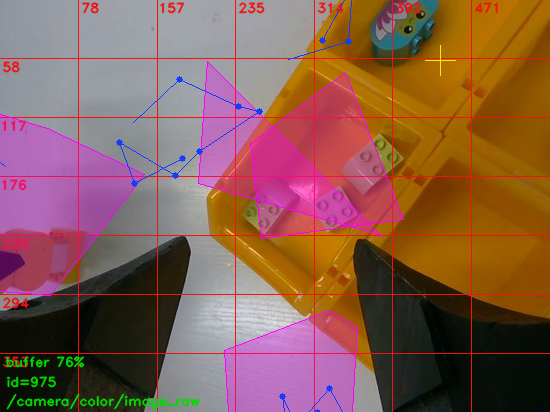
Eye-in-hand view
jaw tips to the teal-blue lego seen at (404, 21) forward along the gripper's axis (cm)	21.5
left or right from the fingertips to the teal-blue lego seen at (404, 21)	right
